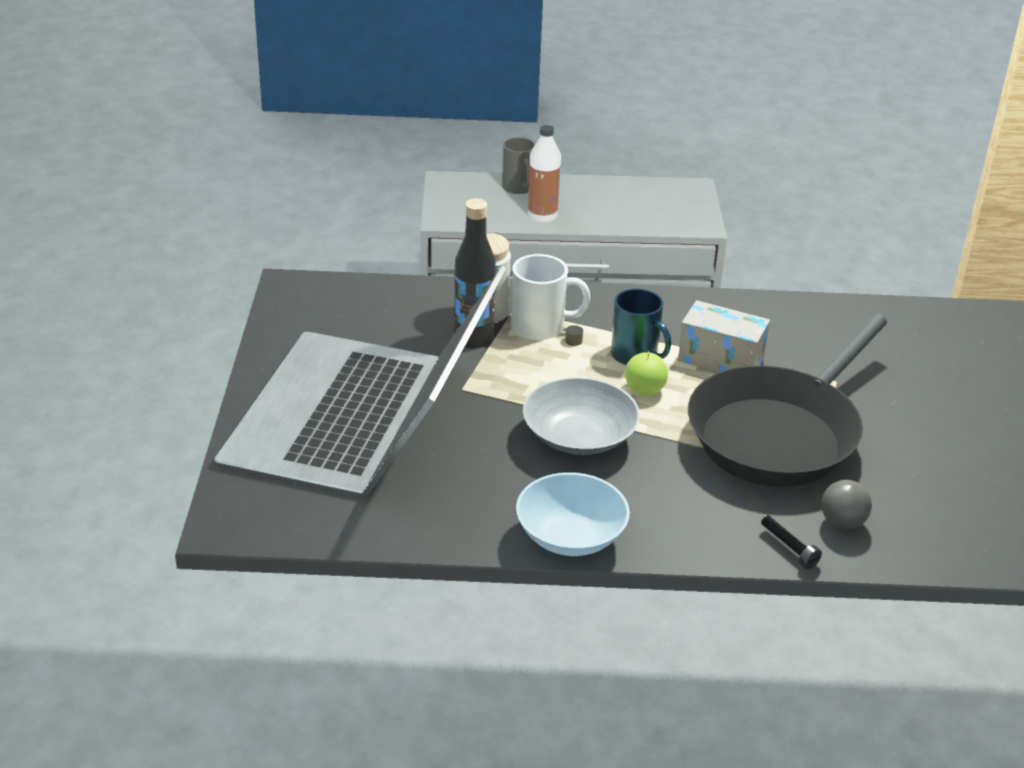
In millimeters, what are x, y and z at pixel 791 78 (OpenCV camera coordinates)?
(941, -1028, 5030)

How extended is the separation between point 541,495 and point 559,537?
0.064 metres

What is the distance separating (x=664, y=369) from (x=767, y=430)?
0.169 meters

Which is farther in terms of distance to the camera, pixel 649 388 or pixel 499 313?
pixel 499 313

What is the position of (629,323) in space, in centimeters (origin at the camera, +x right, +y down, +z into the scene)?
(17.1, -8.8, 217.3)

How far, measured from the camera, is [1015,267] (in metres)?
2.889

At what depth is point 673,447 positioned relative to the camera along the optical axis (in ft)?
6.782

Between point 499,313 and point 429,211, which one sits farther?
point 429,211

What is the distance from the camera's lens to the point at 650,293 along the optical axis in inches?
87.09

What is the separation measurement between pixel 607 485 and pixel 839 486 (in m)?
0.297

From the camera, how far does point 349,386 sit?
2.135 meters

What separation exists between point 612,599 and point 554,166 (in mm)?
929

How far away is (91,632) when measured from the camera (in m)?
2.897

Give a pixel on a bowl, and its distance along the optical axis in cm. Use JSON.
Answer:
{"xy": [572, 513], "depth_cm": 194.2}

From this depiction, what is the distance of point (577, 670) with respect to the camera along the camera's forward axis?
9.375ft

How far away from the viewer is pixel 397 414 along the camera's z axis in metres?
2.088

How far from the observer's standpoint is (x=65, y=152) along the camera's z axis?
4452 millimetres

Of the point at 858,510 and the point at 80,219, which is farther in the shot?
the point at 80,219
